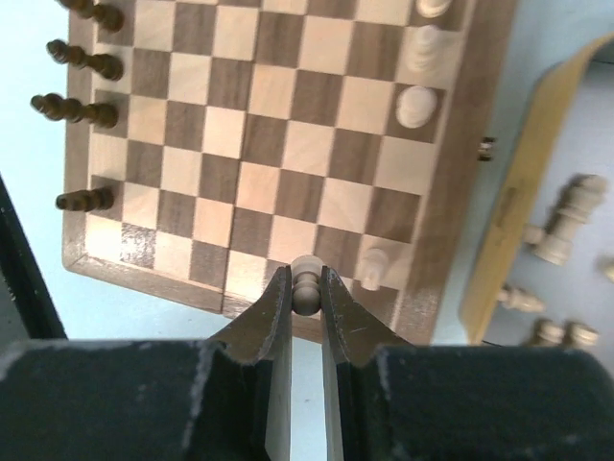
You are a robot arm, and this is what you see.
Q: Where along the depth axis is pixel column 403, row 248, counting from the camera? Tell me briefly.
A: The camera is 232 millimeters from pixel column 403, row 248.
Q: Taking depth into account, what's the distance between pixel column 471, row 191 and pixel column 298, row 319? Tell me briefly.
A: I'd say 141 millimeters.
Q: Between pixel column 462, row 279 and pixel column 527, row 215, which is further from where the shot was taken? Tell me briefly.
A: I think pixel column 462, row 279.
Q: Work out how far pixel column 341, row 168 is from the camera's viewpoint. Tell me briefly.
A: It's 232 millimeters away.
